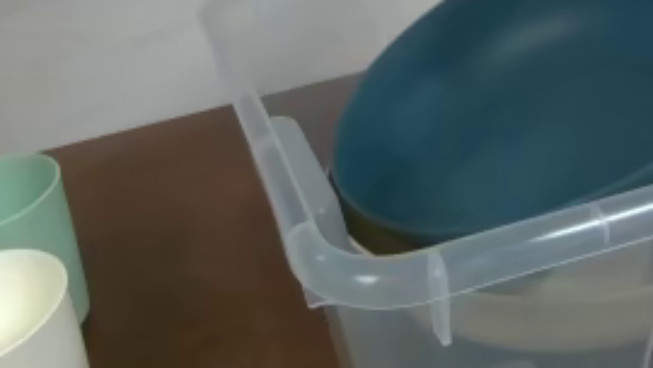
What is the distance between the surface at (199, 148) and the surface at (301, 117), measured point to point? 14.3 cm.
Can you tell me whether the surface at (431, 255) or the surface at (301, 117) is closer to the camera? The surface at (431, 255).
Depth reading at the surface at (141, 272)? 44.1 cm.
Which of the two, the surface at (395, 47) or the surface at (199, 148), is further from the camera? The surface at (199, 148).
